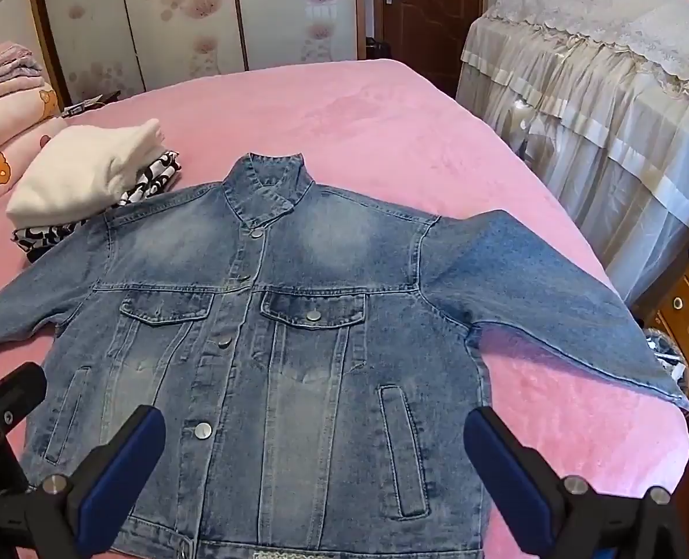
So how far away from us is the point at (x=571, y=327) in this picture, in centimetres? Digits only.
37.2
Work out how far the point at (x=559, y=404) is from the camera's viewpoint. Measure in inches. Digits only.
12.2
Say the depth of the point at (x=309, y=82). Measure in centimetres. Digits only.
112.4
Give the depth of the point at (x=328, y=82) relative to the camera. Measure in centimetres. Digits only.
111.1
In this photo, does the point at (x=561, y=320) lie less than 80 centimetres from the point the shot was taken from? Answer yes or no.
Yes
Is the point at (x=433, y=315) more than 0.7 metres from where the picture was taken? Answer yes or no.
No
